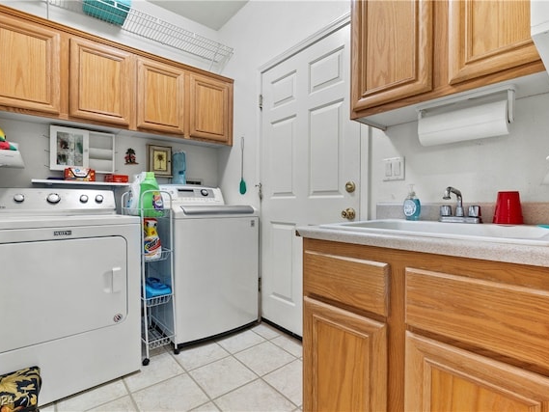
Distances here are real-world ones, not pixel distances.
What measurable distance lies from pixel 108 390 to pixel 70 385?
182mm

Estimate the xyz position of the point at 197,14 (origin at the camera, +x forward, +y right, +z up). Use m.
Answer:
(2.67, -0.73, 1.80)

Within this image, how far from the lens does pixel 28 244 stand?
135cm

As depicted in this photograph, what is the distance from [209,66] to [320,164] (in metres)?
1.76

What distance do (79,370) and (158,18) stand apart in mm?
2698

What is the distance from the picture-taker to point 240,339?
6.87ft

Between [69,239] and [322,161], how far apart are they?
4.98ft

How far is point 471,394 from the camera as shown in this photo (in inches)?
27.9

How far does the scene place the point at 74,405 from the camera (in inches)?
54.5

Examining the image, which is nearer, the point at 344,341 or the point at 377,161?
the point at 344,341

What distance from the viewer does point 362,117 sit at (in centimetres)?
135

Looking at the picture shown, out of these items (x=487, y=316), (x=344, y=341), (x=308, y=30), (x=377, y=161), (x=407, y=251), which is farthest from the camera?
(x=308, y=30)

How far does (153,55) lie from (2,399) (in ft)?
7.30

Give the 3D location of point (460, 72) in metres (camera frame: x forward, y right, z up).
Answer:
(1.01, 0.65, 0.47)

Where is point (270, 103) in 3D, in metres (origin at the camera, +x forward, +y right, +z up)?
(2.27, -0.03, 0.82)

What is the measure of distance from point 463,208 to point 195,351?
5.89ft

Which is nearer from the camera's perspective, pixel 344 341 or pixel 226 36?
pixel 344 341

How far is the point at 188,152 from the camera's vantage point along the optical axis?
273 centimetres

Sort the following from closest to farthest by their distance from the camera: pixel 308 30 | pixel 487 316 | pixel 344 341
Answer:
pixel 487 316 → pixel 344 341 → pixel 308 30

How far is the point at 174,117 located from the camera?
90.8 inches

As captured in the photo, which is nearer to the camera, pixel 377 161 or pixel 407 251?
pixel 407 251

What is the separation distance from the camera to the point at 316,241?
3.57ft

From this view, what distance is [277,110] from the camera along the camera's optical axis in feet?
7.22
